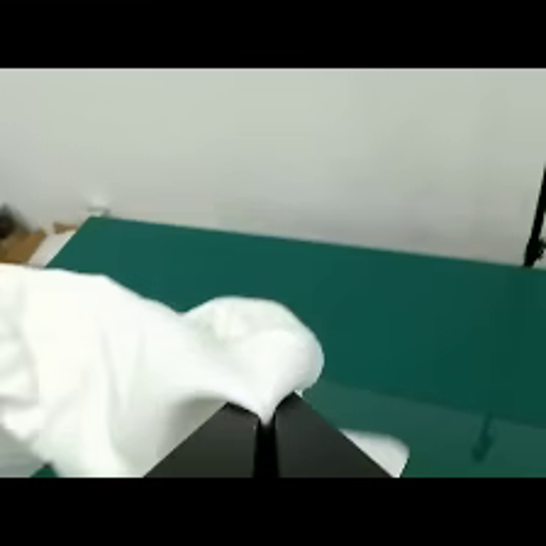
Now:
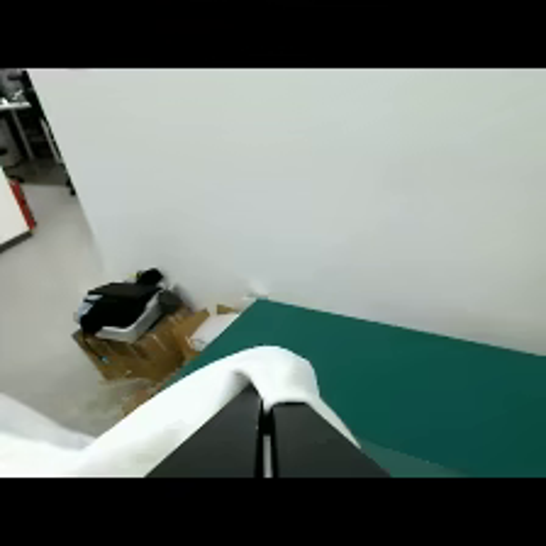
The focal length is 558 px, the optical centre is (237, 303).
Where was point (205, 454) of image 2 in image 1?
on the gripper
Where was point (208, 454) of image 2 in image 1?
on the gripper
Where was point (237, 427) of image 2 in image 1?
on the gripper
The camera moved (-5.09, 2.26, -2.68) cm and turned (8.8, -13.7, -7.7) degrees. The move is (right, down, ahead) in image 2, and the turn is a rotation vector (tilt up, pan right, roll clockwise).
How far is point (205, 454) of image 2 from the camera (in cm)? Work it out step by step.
Same point in image 1: it moves with the camera, so can't triangulate
Estimated depth ≈ 11.6 cm
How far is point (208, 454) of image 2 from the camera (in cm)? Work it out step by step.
Same point in image 1: it moves with the camera, so can't triangulate
Estimated depth ≈ 11.6 cm
